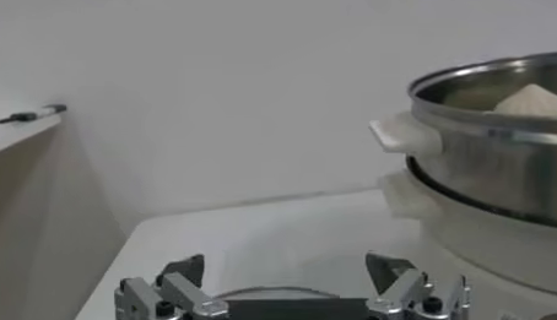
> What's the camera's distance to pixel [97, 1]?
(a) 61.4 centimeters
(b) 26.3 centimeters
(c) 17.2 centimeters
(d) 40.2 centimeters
(a)
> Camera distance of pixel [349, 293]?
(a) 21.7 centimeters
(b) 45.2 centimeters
(b)
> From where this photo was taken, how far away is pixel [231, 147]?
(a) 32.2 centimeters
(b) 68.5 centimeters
(b)
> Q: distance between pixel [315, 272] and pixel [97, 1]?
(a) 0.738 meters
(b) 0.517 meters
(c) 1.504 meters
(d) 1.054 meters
(b)
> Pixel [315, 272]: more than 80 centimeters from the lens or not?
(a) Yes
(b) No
(b)
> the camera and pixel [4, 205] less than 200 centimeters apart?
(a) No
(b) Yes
(b)
